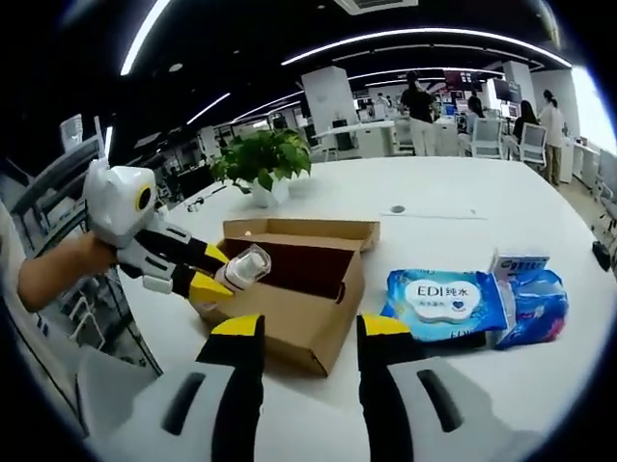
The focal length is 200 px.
Comparing the bottle located at <246, 265> with the box located at <309, 308>, the nearer to the camera is the bottle.
The potted plant located at <265, 157> has a depth from the camera of 627 mm.
The distance from the camera to the blue soft wipes pack located at <448, 303> comes out to 199 mm.
The spot at <359, 90> is at a depth of 4858 mm.
